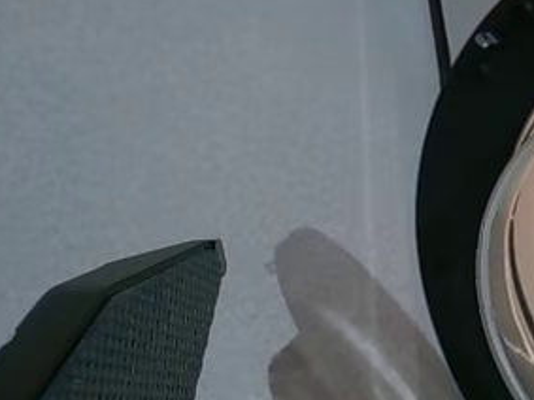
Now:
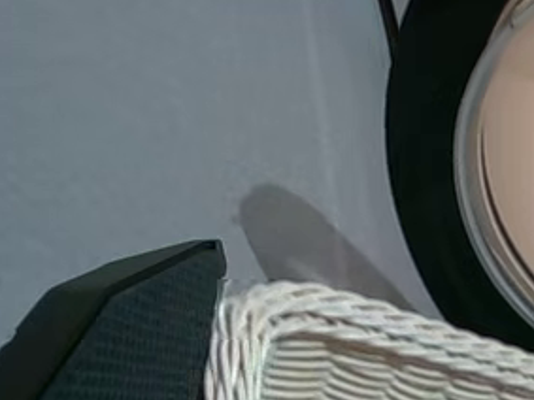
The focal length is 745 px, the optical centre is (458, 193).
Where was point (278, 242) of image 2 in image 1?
[310, 289]
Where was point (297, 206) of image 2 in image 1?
[332, 250]
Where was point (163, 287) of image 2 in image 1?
on the gripper
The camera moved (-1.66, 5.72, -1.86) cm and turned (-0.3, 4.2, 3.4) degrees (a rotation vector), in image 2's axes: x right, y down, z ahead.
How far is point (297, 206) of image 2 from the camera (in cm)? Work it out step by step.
Same point in image 1: (332, 250)
Lens distortion: small
With the camera's turn undone = (332, 250) rotated by (0.3, -4.2, -3.4) degrees = (279, 256)
Disparity in y = 256 - 206 = 50 px
Pixels from centre = 256 - 193 = 63 px
Depth = (focal length * move down - pixels from centre * move ahead) / disparity = (745 * 5.72 - 63 * (-1.86)) / 50 = (4261.4 - (-117.18)) / 50 = 4378.58 / 50 = 87.6 cm
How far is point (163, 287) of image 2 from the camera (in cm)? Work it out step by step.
Same point in image 1: it moves with the camera, so can't triangulate
Depth by eye ≈ 9.2 cm
